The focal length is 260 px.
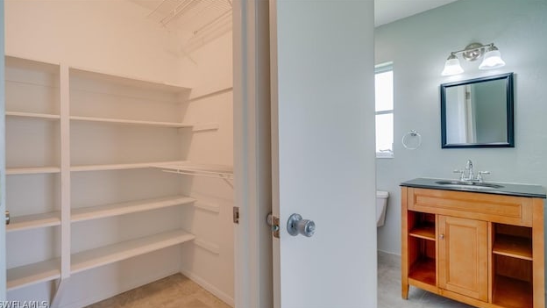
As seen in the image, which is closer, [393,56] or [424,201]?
[424,201]

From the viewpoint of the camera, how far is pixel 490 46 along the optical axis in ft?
6.89

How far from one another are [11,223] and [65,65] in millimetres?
1048

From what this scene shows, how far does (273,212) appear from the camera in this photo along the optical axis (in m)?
0.79

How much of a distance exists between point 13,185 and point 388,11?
3305mm

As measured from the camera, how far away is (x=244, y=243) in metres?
0.87

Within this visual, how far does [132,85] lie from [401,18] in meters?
2.60

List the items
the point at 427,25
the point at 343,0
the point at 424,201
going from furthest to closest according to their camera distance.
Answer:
the point at 427,25 → the point at 424,201 → the point at 343,0

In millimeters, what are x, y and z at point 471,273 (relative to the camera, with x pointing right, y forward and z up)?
(1325, 1768, -799)

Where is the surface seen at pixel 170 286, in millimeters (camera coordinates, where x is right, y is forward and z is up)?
(-904, 2334, -1163)

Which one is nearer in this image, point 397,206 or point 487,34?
point 487,34

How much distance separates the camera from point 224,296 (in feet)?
6.86

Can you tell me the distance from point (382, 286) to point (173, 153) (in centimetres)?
223

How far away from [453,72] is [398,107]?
1.78 feet

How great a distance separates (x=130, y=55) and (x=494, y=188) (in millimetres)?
3056

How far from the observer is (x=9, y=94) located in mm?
1790

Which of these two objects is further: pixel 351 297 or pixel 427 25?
pixel 427 25

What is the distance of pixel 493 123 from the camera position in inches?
83.9

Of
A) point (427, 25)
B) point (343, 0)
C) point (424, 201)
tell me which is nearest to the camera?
point (343, 0)

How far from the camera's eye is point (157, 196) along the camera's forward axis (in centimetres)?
248

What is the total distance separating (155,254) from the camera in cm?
244

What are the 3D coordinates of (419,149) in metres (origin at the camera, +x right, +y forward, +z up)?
(1.40, 2.53, 0.04)

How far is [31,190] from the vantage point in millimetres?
1859
